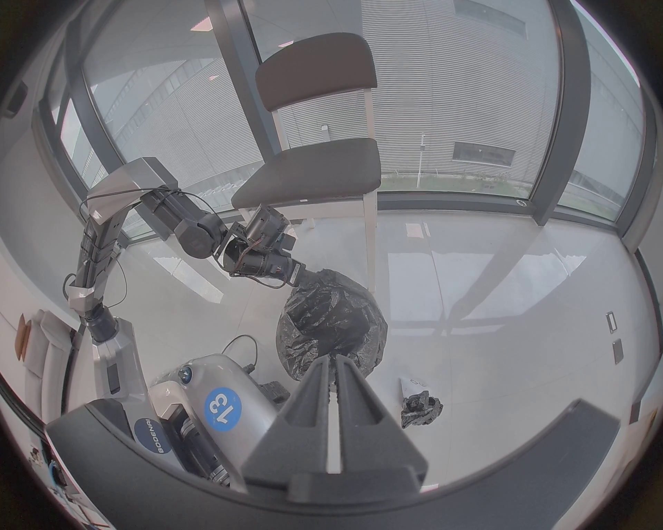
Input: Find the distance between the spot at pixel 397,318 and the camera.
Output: 58.9 cm
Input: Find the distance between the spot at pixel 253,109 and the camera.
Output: 53.0 cm
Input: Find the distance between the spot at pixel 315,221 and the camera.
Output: 99.7 cm
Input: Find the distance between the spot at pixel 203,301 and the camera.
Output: 80.1 cm
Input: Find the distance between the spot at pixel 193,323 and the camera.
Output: 72.8 cm
